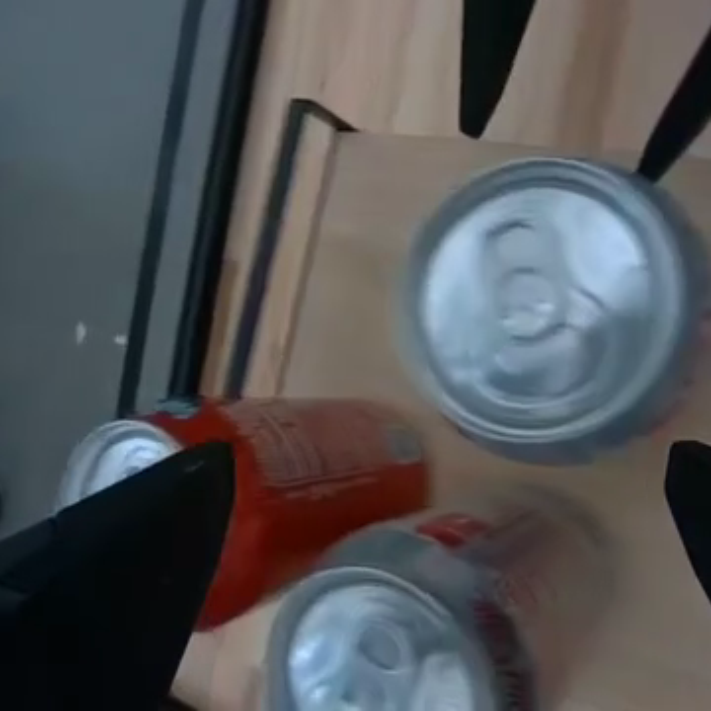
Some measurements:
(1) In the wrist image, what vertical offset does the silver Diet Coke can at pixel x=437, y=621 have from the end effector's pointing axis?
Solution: Down: 3.2 cm.
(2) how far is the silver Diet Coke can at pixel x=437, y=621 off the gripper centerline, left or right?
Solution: Left: 0.3 cm.
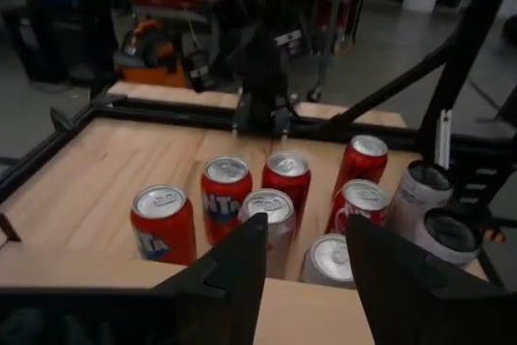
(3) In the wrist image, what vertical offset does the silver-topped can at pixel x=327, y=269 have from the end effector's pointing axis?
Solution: Down: 12.6 cm.
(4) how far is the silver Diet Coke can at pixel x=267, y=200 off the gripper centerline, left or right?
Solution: Left: 2.7 cm.
